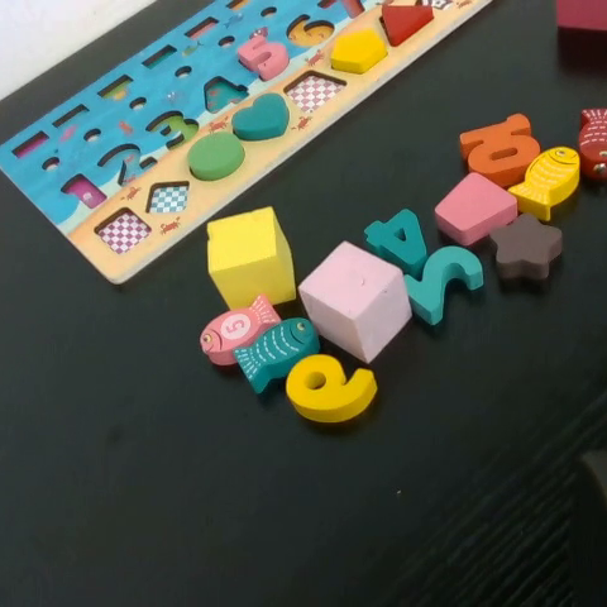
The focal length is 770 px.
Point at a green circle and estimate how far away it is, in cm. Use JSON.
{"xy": [216, 154], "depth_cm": 48.6}
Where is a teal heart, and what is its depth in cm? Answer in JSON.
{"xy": [264, 120], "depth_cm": 49.0}
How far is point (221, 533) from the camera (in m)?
0.34
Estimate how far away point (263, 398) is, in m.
0.38
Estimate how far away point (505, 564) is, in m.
0.29
